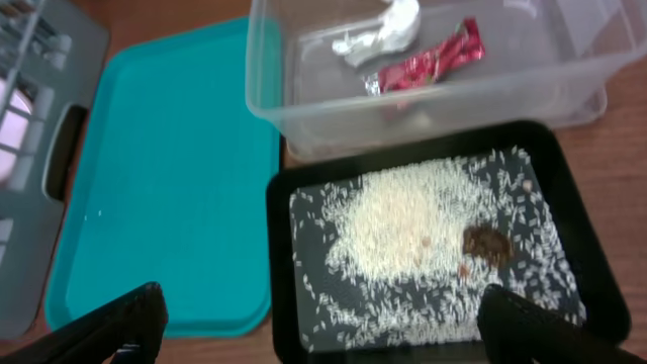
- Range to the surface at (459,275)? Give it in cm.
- 29.8 centimetres
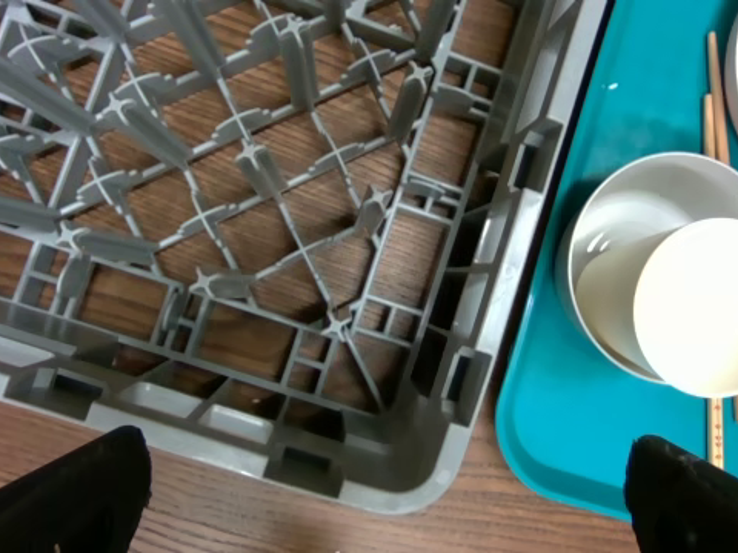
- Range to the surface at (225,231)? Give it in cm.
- 28.3 centimetres
